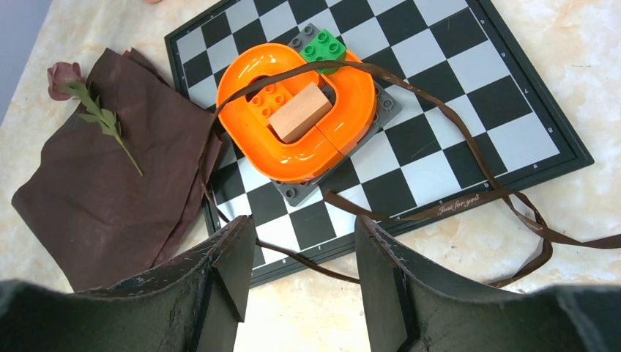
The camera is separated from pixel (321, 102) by twenty-six centimetres.
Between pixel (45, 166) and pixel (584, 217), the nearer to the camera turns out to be pixel (584, 217).
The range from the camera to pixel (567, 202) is twenty-four centimetres.
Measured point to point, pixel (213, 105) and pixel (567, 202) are thirty-three centimetres apart.
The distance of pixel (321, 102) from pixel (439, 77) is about ten centimetres.
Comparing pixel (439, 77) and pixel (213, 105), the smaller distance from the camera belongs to pixel (439, 77).
